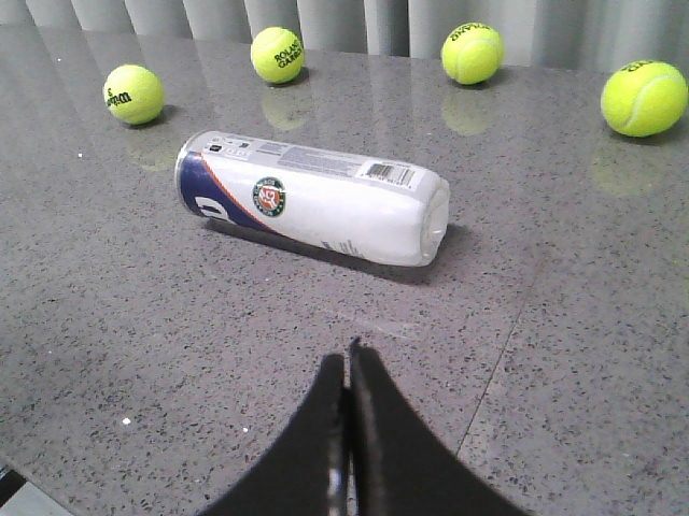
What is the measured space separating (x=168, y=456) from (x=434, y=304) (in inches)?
7.22

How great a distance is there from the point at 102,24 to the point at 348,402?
44.34 inches

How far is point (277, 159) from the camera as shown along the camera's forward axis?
382 mm

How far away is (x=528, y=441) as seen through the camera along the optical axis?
27.0 cm

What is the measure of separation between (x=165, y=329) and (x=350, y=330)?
0.128 meters

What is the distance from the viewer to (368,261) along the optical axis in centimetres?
39.2

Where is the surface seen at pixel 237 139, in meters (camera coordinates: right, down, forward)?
(-0.080, -0.082, 0.410)

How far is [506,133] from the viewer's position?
0.522 m

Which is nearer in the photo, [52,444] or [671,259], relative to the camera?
[52,444]

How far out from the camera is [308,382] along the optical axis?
0.315 meters

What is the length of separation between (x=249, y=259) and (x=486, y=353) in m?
0.193

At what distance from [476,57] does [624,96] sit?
0.172m

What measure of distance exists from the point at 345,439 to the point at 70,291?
1.269ft

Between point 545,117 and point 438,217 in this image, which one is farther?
point 545,117

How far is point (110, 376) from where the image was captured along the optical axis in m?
0.338

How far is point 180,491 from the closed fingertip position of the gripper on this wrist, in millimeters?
200

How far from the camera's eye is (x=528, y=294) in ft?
1.147

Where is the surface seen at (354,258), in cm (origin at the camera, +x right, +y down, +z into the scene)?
(1.0, 1.0, 39.8)

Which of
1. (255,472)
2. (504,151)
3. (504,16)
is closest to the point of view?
(255,472)

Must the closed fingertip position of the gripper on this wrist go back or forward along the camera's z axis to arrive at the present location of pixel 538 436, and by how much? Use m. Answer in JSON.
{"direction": "forward", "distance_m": 0.155}

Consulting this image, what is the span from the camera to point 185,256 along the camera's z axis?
42.7 centimetres

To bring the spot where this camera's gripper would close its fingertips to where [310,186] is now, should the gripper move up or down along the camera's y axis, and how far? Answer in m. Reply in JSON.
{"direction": "up", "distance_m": 0.073}

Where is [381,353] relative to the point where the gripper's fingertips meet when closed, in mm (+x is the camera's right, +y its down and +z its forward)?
(22, 34, 209)

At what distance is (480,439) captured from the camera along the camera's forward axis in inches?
10.80

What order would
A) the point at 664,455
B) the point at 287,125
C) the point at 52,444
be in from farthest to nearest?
the point at 287,125
the point at 52,444
the point at 664,455

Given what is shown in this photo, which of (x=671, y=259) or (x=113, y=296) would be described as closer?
(x=671, y=259)

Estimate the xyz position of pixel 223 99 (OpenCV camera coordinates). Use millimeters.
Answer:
(-150, -187, 680)
